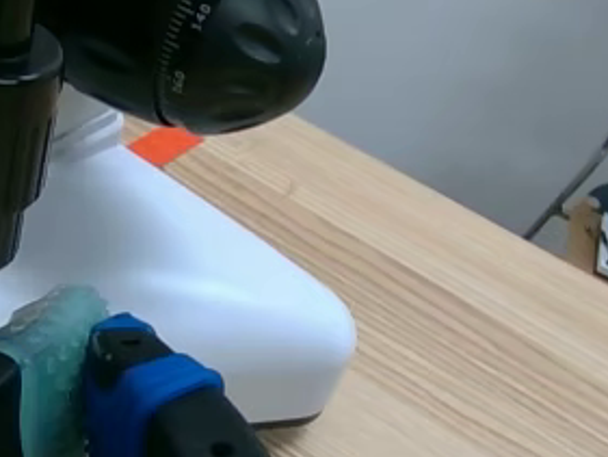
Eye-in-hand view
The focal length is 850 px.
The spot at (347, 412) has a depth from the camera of 295 mm.
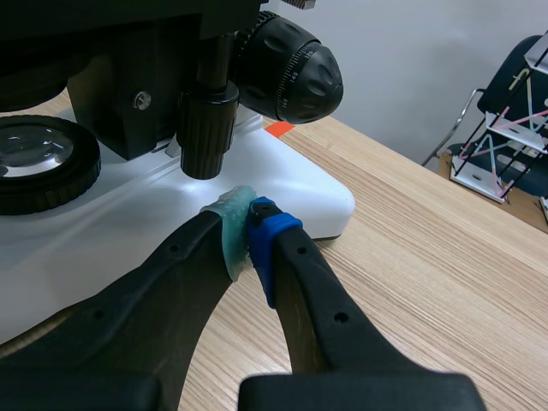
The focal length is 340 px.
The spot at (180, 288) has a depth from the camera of 85 mm.
